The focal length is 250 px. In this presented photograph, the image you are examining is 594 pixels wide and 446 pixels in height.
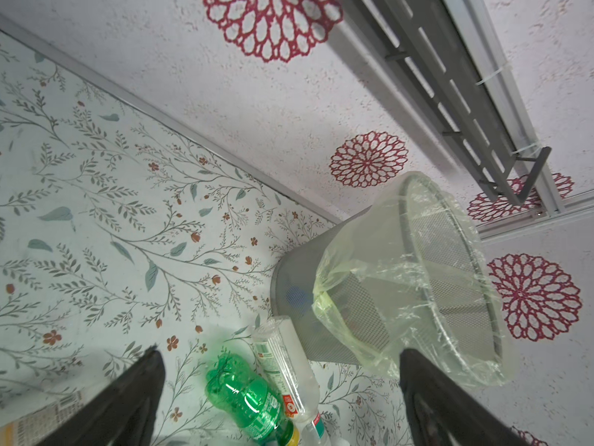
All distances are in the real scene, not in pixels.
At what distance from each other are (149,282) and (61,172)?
17.6cm

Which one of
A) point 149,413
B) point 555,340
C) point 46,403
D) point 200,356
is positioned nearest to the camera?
point 149,413

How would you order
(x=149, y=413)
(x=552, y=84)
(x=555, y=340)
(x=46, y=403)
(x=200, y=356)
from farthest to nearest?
(x=555, y=340) → (x=552, y=84) → (x=200, y=356) → (x=46, y=403) → (x=149, y=413)

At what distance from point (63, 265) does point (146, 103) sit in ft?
0.957

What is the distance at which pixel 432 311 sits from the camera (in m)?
0.252

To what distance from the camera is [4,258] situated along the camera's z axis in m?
0.252

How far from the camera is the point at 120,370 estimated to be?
0.947 ft

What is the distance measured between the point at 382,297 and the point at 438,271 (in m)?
0.257

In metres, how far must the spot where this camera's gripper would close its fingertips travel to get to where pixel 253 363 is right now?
0.357

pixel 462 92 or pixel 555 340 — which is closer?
pixel 462 92

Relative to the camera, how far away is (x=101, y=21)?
34.7 cm

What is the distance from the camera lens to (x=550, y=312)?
633 millimetres

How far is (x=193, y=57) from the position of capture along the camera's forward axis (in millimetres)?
391

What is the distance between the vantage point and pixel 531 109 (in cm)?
45.2

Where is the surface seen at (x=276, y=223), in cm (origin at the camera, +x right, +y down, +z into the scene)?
(-4.9, 0.0, 54.5)

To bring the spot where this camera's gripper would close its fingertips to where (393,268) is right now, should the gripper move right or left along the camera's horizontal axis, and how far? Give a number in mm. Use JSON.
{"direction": "right", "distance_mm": 104}

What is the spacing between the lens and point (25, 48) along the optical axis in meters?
0.329

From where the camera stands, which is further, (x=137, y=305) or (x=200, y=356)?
(x=200, y=356)

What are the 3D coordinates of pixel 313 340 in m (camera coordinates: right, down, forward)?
(0.025, 0.178, 0.405)

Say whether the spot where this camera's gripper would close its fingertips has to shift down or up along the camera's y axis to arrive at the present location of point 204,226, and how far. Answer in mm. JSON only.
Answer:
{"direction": "up", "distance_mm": 45}

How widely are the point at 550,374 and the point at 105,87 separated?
1057mm

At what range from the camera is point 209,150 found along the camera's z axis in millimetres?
493

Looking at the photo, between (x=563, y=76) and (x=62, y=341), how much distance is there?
76.2 cm

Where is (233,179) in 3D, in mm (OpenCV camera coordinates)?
(-132, -83, 506)

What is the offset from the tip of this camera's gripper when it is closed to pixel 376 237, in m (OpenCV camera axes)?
(0.096, -0.035, 0.200)

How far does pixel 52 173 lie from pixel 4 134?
0.062m

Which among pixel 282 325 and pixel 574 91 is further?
pixel 574 91
